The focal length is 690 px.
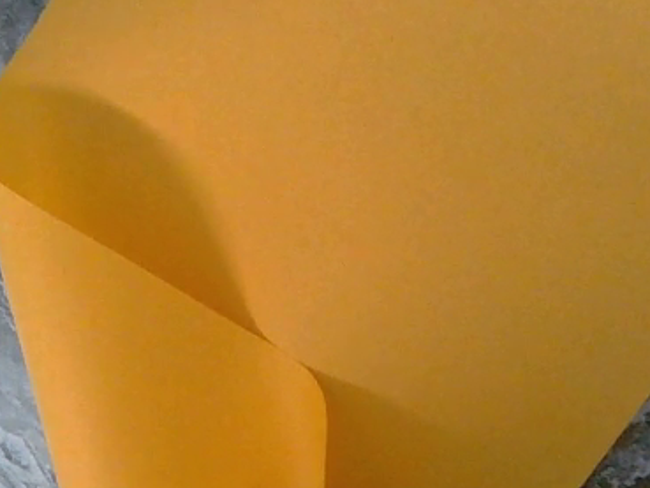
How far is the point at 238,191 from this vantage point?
0.094 m

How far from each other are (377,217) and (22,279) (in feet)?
0.194

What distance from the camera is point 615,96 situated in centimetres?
7.7

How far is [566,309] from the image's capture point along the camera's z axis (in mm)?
79

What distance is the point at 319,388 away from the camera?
0.294 ft

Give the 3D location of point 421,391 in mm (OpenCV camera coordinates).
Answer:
(12, 19, 85)

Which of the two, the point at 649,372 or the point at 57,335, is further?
the point at 57,335

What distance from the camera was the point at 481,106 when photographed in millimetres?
82

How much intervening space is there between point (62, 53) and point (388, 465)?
0.076 meters

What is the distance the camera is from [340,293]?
0.291ft

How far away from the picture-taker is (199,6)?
95 mm

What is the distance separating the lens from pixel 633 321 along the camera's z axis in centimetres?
7.7

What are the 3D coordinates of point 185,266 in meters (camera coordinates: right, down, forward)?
(-0.020, 0.003, 0.098)

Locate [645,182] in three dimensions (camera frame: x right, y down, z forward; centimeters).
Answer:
(3.5, -0.7, 7.6)

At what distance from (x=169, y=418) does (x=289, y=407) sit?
0.019 m

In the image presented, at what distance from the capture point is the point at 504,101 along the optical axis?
8.1cm

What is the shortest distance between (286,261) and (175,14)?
0.123ft

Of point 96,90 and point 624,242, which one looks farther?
point 96,90

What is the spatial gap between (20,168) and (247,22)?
0.141 ft

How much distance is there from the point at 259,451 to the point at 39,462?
0.044 m

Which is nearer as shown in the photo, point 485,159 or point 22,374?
point 485,159
